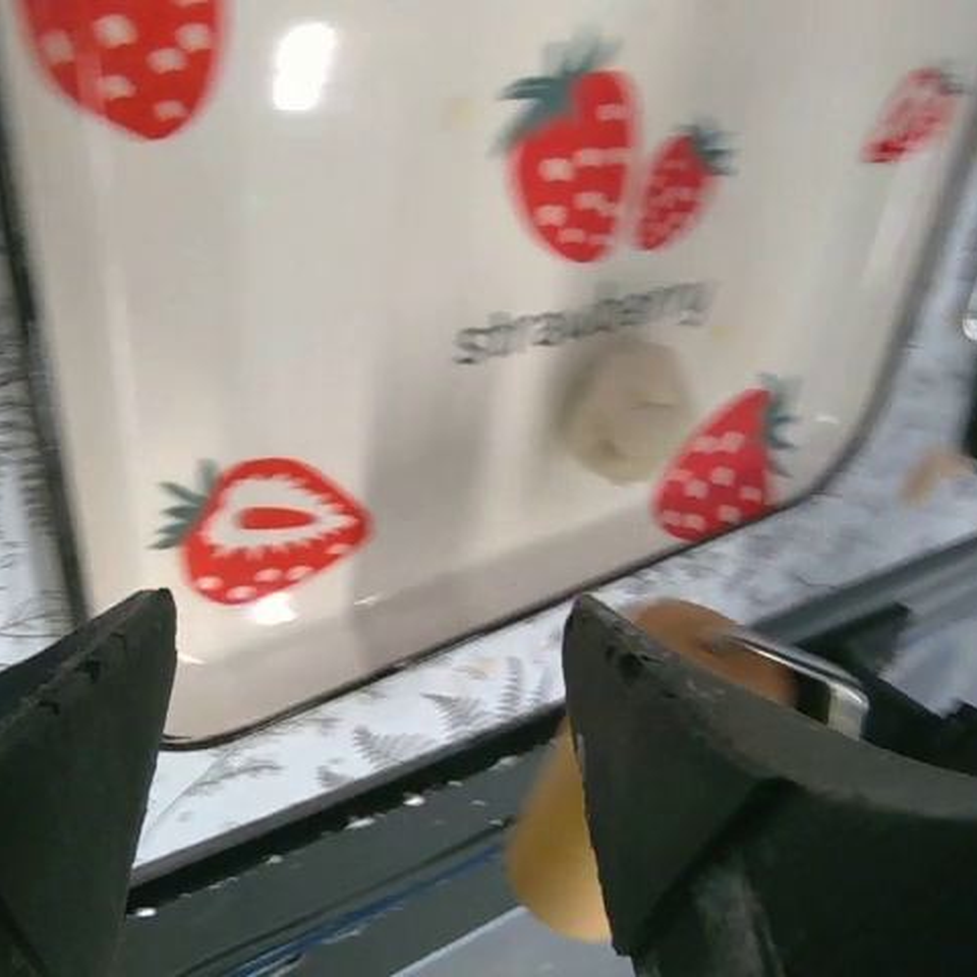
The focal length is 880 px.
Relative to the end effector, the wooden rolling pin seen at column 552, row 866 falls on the right.
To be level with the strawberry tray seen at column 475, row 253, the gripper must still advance 12.5 cm.
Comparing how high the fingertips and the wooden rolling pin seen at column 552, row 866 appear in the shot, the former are higher.
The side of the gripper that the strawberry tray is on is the right.
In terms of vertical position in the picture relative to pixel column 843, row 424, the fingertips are further down.
